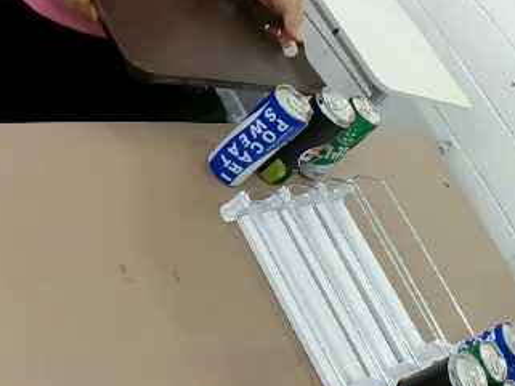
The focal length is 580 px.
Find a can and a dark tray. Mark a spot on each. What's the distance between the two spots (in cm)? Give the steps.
Can: at (283, 114), depth ≈ 61.9 cm
Dark tray: at (193, 26), depth ≈ 77.3 cm
Offset in the image plane ≈ 20.7 cm
Depth offset = 77.3 - 61.9 = 15.4 cm
Distance = √(offset in the image plane² + depth offset²) = √(20.7² + 15.4²) = 25.8 cm
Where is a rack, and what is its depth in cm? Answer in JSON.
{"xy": [321, 241], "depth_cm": 73.5}
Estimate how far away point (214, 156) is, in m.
0.665
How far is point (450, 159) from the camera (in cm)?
214.5
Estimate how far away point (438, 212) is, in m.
1.035
